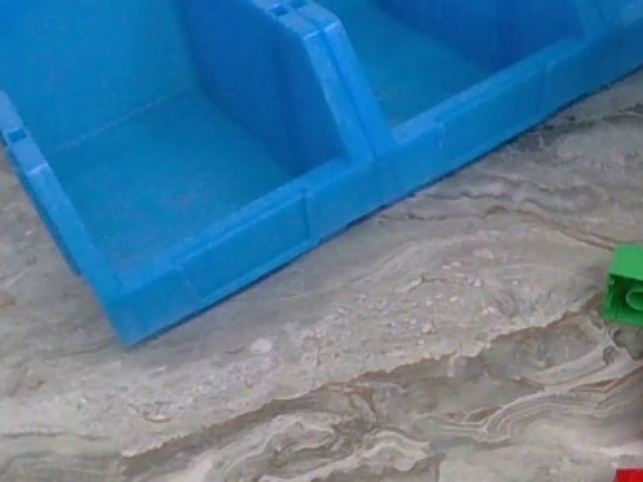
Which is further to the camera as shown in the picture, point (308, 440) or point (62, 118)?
point (62, 118)

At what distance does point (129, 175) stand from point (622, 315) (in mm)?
312

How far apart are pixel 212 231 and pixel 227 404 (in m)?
0.083

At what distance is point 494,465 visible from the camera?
31.1cm

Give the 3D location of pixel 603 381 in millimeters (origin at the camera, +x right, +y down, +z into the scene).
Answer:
(125, 62, 333)

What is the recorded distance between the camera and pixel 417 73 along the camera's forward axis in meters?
0.525

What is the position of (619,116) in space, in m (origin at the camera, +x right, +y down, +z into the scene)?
(0.177, -0.074, 0.464)

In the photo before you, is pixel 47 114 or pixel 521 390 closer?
pixel 521 390

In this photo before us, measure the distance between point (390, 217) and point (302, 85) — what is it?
0.091 metres

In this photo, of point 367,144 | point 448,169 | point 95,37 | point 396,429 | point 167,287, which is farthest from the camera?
point 95,37

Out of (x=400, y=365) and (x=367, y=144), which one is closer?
(x=400, y=365)

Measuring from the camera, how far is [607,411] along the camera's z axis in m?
0.322

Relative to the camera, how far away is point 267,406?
1.154 ft

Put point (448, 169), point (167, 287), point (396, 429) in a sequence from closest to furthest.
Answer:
point (396, 429) < point (167, 287) < point (448, 169)

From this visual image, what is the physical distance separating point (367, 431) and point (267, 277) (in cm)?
11.5

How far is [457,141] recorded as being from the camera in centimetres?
41.2

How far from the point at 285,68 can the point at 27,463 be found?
0.237m

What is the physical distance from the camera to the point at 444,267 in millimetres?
398

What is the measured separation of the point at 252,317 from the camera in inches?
15.52

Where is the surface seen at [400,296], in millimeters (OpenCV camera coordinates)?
(40, 29, 388)

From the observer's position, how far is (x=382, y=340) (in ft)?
1.212

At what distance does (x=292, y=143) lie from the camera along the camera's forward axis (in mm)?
443

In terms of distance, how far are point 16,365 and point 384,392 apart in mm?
201
